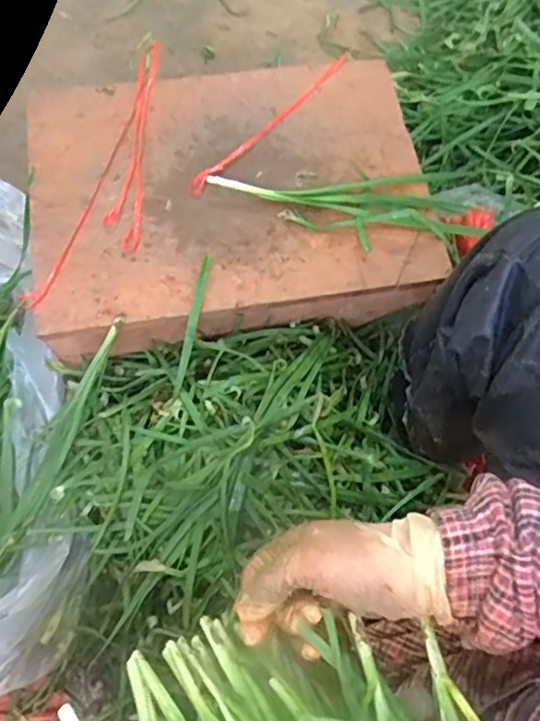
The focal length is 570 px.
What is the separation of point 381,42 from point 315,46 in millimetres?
127

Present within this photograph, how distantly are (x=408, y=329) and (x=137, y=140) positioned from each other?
1.294 ft

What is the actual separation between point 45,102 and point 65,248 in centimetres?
20.4

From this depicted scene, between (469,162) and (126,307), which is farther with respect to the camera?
(469,162)

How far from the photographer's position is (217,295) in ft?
1.994

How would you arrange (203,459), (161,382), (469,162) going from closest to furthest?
1. (203,459)
2. (161,382)
3. (469,162)

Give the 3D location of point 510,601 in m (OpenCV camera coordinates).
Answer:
(0.133, 0.133, 0.318)

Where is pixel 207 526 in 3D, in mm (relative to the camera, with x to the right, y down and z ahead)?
(-61, 164, 568)

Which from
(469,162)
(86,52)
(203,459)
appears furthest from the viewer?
(86,52)

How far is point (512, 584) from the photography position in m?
0.317

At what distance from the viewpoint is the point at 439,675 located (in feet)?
1.178

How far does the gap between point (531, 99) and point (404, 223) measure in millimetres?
352

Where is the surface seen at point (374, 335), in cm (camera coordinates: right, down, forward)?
(13.1, -3.2, 72.3)

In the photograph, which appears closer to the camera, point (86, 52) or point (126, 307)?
point (126, 307)

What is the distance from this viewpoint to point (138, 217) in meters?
0.643

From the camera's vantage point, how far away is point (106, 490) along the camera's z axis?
0.607 metres

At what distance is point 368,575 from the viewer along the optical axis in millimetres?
335

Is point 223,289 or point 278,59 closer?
point 223,289

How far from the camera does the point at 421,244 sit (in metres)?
0.640

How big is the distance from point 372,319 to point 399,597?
0.441 m

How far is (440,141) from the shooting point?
0.984 m

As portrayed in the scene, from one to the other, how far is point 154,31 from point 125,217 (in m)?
0.699

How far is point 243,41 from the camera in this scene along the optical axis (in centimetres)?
110.6
